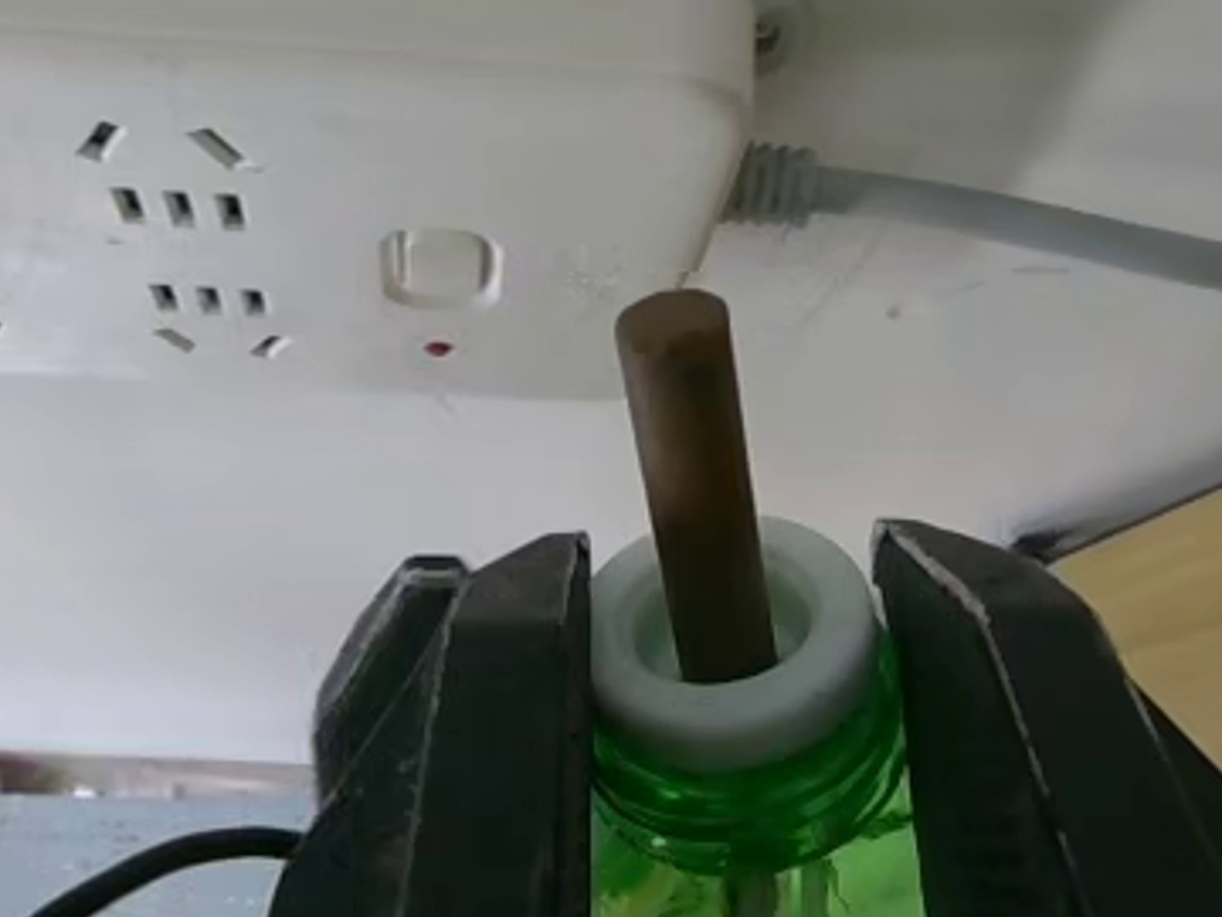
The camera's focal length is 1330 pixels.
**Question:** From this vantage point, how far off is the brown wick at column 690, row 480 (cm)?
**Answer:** 9 centimetres

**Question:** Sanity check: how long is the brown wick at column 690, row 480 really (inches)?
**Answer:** 1 inch

